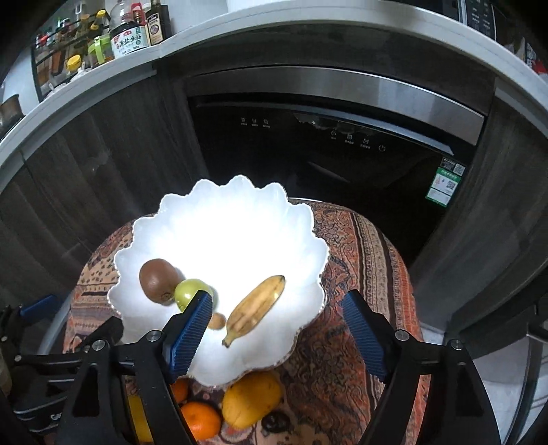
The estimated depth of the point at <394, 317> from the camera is 22.5 cm.
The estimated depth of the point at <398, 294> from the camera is 24.4 cm.
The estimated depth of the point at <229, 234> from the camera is 31.5 cm.
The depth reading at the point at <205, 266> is 29.4 cm.
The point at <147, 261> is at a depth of 24.8 cm.
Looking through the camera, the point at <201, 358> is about 20.0 cm away.
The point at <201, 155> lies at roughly 53.9 cm from the camera.
